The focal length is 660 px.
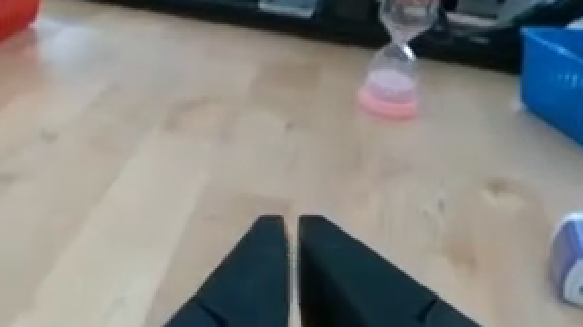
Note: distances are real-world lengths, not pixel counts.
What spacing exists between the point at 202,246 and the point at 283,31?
1.097ft

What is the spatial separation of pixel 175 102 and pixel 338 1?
0.764 feet

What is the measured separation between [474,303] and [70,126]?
24.4 centimetres

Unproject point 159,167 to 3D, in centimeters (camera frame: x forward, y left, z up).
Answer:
(36.3, 7.4, -0.2)

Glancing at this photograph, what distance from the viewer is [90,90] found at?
1.420 feet

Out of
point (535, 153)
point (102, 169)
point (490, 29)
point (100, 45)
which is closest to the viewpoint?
point (102, 169)

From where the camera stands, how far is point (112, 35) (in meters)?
0.533

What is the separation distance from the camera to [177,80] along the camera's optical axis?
473 millimetres

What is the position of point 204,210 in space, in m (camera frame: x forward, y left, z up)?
(0.334, 0.045, -0.023)

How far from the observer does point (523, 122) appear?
500mm

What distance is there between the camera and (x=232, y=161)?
1.249 ft

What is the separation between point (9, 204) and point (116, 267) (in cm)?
7.0

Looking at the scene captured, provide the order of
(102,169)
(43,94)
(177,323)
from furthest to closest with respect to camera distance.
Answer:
1. (43,94)
2. (102,169)
3. (177,323)

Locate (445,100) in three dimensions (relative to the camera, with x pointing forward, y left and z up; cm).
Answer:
(51.4, -11.6, 4.9)

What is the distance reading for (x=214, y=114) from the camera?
431 millimetres

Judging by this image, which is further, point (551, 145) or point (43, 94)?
point (551, 145)

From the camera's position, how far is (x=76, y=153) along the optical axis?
1.185 ft

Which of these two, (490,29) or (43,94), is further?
(490,29)

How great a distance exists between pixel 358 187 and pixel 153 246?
12.9 centimetres

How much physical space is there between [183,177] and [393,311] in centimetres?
29.1

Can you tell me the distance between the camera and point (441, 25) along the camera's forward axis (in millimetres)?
617

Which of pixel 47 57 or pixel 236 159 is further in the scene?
pixel 47 57

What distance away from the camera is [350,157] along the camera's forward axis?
0.409 meters
